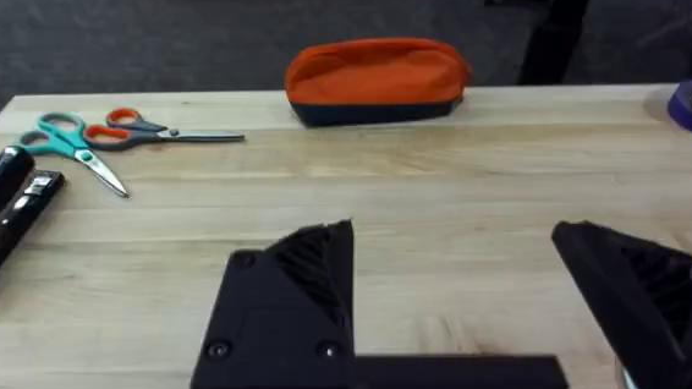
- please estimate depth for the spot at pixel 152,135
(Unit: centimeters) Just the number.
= 58.5
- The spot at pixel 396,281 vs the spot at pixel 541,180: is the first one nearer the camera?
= Yes
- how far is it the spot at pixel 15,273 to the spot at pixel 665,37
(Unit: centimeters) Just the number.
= 286.6
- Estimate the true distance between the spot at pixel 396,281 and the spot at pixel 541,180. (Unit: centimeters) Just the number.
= 22.4
